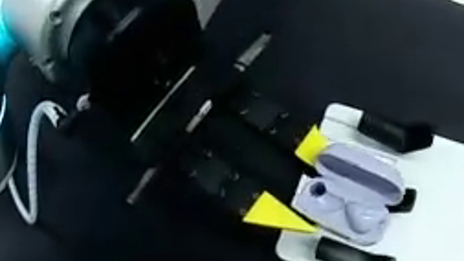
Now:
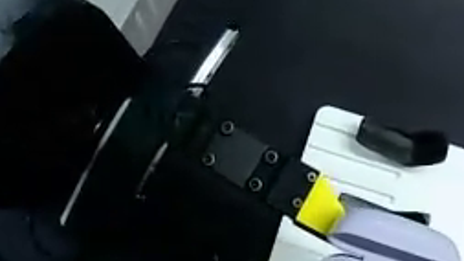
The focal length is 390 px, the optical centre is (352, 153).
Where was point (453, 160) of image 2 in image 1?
[440, 148]
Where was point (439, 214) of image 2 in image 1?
[424, 190]
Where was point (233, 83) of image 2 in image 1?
[258, 84]
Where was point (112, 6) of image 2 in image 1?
hidden
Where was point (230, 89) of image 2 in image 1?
[255, 89]
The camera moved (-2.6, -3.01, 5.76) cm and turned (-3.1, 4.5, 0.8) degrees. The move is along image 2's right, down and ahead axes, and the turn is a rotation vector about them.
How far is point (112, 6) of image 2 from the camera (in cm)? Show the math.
Same point in image 1: hidden, so can't triangulate
Estimated depth ≈ 33.2 cm
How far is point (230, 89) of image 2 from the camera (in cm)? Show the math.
Same point in image 1: (255, 89)
Lens distortion: too large to triangulate
Estimated depth ≈ 31.8 cm
